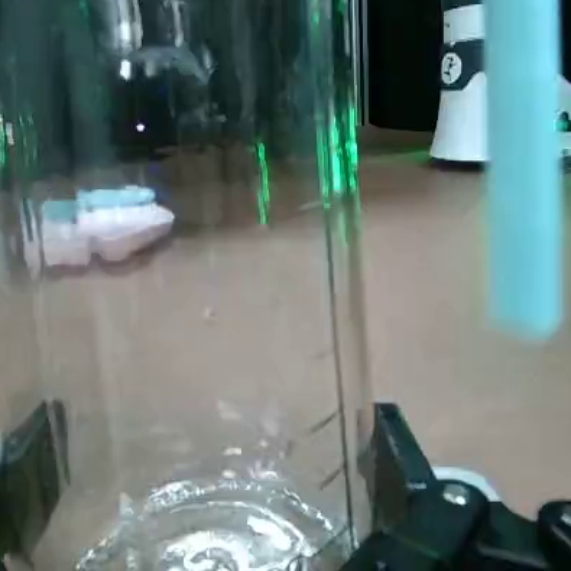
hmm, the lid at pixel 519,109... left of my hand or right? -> Right
